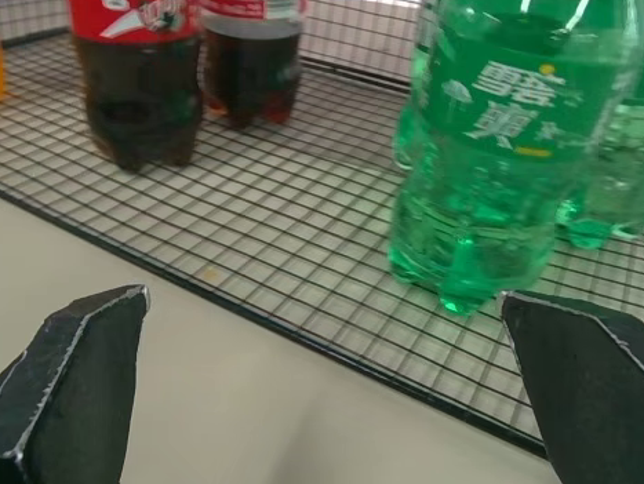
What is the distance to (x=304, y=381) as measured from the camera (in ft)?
0.62

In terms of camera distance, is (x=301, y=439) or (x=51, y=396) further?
(x=301, y=439)

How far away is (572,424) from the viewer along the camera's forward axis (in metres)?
0.08

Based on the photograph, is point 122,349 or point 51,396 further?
point 122,349

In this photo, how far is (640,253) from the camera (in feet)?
0.92

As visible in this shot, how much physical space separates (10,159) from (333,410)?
0.749 feet

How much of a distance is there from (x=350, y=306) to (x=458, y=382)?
0.05 metres

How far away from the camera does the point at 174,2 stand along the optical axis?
0.803ft

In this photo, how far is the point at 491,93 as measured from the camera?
16.8cm

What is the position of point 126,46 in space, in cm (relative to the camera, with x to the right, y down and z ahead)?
(-9.0, -9.0, 24.3)

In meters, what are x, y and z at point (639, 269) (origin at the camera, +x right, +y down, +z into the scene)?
(0.150, 0.013, 0.266)

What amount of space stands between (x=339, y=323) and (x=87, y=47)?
17.1 centimetres

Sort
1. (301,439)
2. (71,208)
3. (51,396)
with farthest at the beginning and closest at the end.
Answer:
(71,208) → (301,439) → (51,396)

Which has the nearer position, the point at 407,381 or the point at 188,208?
the point at 407,381

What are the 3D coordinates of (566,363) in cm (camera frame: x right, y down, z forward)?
(3.8, 1.9, 8.6)

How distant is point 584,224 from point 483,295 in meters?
0.08

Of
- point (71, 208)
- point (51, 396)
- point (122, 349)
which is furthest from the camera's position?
point (71, 208)

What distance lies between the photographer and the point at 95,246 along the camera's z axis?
235mm

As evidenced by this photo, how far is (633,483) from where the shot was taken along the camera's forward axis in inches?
2.84

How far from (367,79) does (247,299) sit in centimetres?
27.4

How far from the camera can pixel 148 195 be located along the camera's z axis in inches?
10.74

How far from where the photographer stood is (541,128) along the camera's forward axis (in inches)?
6.68

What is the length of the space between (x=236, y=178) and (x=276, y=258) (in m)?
0.07
